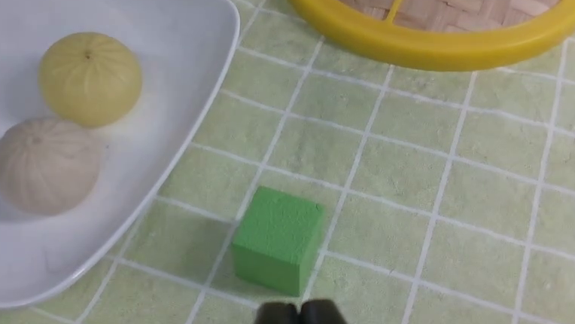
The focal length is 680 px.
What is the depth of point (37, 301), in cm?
31.0
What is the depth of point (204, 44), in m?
0.417
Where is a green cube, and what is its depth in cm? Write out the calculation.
Pixel: (275, 243)
Edges: (261, 285), (292, 196)
Size in the image = √((292 − 261)² + (285 − 196)²) = 94 px
Real size ≈ 4.6 cm
Depth = focal length × real size / size in the image = 680 × 4.6 / 94 = 33.3 cm
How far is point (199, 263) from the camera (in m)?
0.345
